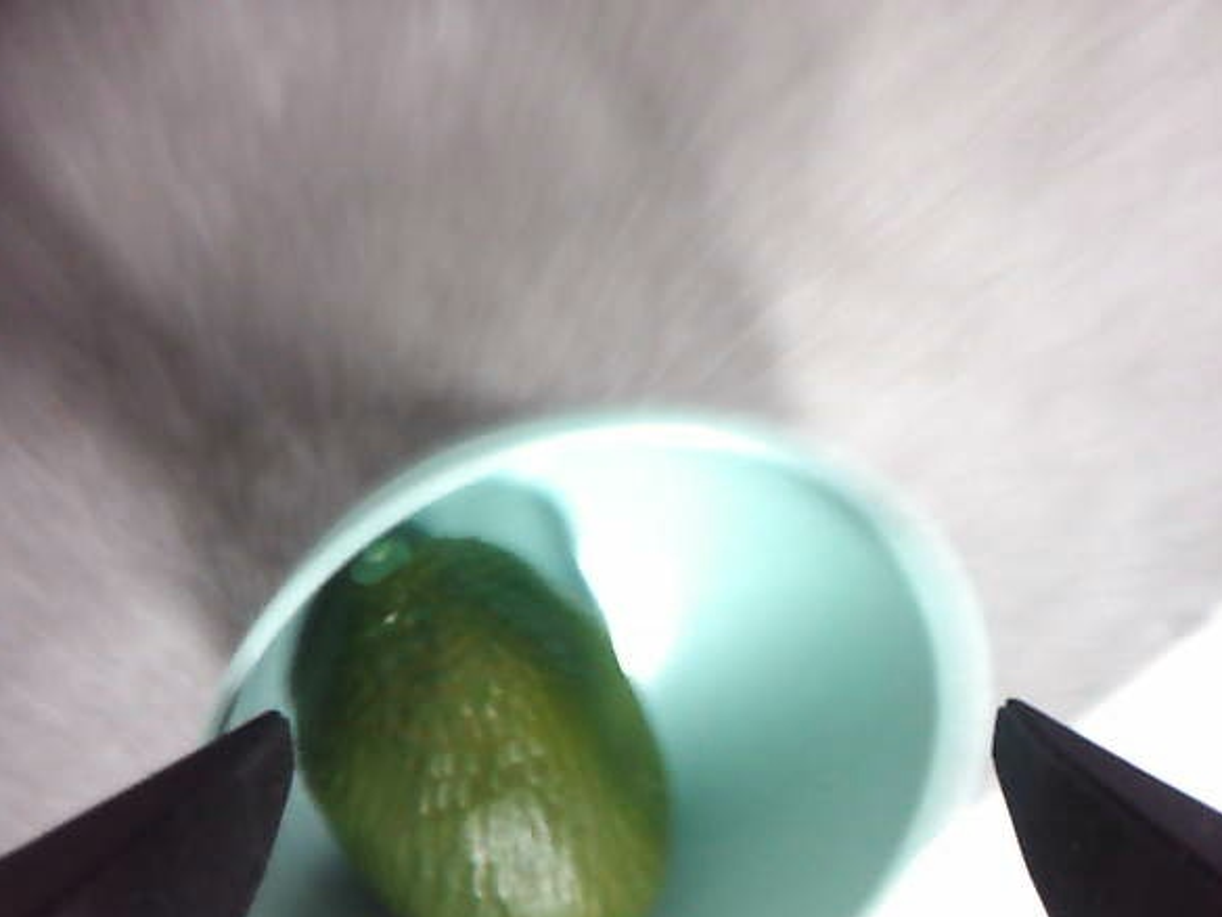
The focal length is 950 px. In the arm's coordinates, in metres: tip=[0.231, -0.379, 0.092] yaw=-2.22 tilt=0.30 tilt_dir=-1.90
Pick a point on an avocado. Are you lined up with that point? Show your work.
Avocado: pixel (480, 763)
Going straight down, the gripper lands at: (589, 625)
Error right in the image ≈ -0.021 m
Error up in the image ≈ -0.011 m
Image right, in the arm's axes = (cos(yaw), sin(yaw)) = (cos(-2.22), sin(-2.22)) = (-0.605, -0.797)
Image up, in the arm's axes = (-sin(yaw), cos(yaw)) = (0.797, -0.605)
Move = error right × image right + error up × image up = -0.021 × (-0.605, -0.797) + (-0.011) × (0.797, -0.605) = (0.004, 0.023) m
Target = tip + move = (0.231, -0.379) + (0.004, 0.023) = (0.235, -0.356) m
Distance to move = √(0.004² + 0.023²) = 0.023 m
Lined up (within 0.02 m)? 0.023 ≥ 0.02, so no
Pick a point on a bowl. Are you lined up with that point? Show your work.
Bowl: pixel (791, 616)
Going straight down, the gripper lands at: (589, 625)
Error right in the image ≈ 0.042 m
Error up in the image ≈ -0.008 m
Image right, in the arm's axes = (cos(yaw), sin(yaw)) = (cos(-2.22), sin(-2.22)) = (-0.605, -0.797)
Image up, in the arm's axes = (-sin(yaw), cos(yaw)) = (0.797, -0.605)
Move = error right × image right + error up × image up = 0.042 × (-0.605, -0.797) + (-0.008) × (0.797, -0.605) = (-0.032, -0.029) m
Target = tip + move = (0.231, -0.379) + (-0.032, -0.029) = (0.199, -0.408) m
Distance to move = √((-0.032)² + (-0.029)²) = 0.043 m
Lined up (within 0.02 m)? 0.043 ≥ 0.02, so no
